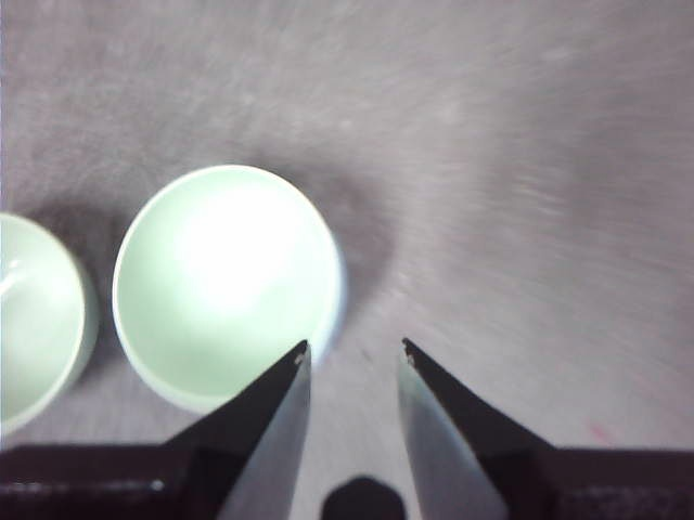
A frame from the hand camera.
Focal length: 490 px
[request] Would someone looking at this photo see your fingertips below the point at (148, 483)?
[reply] no
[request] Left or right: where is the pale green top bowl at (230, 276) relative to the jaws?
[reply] left
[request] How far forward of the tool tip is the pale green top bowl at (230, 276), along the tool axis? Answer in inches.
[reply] 7.8
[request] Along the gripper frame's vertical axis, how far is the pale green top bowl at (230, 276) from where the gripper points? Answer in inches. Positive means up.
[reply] -2.5
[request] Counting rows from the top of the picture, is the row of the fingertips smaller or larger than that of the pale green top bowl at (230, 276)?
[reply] larger
